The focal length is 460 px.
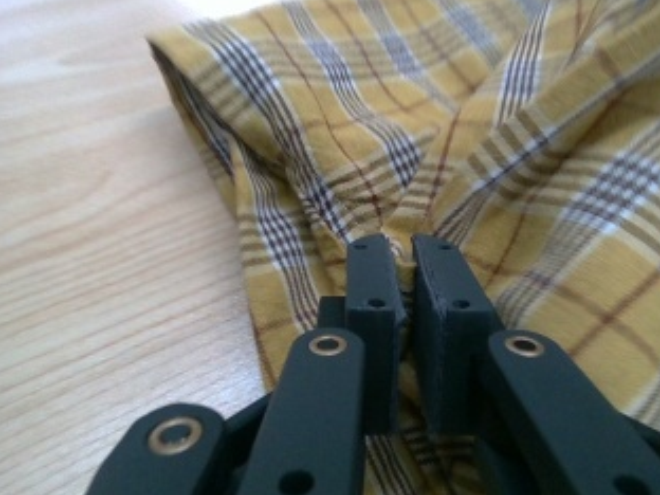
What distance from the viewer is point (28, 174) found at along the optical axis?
5.85 inches

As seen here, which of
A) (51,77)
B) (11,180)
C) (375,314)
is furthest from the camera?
(51,77)

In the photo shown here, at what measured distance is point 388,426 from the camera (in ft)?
0.253

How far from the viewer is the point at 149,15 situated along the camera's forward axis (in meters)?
0.190

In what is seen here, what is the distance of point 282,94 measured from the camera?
0.130m

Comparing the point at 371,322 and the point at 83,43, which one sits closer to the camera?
the point at 371,322

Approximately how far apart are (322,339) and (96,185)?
108 millimetres

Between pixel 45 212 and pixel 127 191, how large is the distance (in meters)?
0.024

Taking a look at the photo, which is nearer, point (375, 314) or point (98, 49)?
point (375, 314)

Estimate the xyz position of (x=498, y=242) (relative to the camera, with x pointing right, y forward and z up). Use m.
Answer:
(0.040, 0.107, 0.001)

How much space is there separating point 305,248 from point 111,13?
14.8 centimetres

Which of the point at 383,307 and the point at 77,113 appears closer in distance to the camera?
the point at 383,307

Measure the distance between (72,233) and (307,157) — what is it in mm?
73

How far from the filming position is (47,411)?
0.367 ft

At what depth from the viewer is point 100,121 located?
16.0 centimetres

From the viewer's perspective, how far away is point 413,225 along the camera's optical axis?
0.382ft

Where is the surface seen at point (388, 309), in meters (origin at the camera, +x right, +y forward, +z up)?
(0.010, 0.076, -0.010)

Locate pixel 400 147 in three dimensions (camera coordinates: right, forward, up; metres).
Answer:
(0.021, 0.133, 0.029)

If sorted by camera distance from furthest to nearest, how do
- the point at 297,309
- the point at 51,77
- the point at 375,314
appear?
1. the point at 51,77
2. the point at 297,309
3. the point at 375,314

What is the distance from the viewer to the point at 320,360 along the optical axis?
6.7 centimetres

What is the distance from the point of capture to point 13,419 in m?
0.111

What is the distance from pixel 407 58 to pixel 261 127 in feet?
0.234

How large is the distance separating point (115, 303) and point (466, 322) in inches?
3.72
